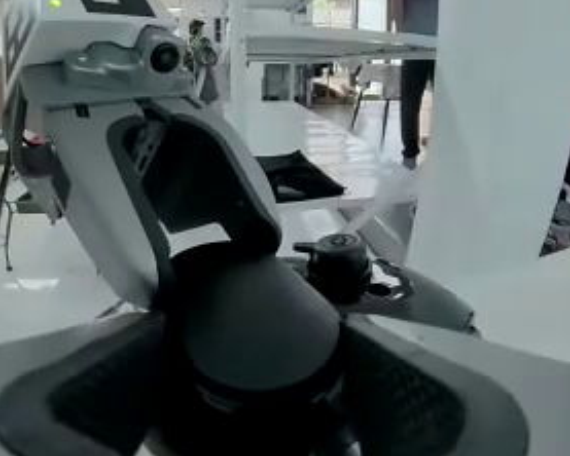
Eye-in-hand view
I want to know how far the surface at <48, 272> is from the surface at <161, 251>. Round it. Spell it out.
one hundred eighty-five centimetres
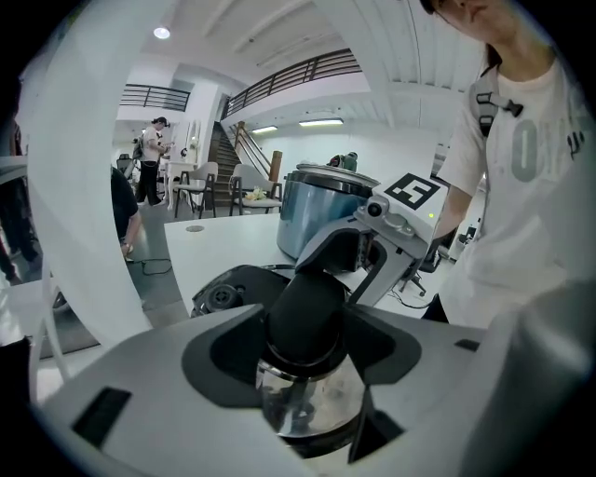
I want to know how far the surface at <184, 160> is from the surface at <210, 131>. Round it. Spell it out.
seventy-three centimetres
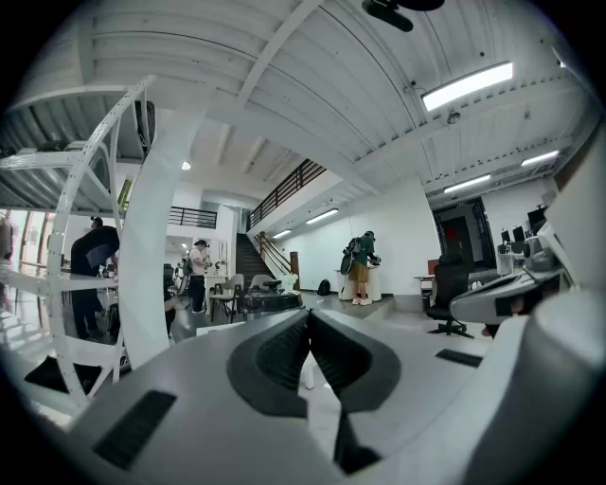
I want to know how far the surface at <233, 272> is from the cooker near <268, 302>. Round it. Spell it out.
two hundred forty-two centimetres
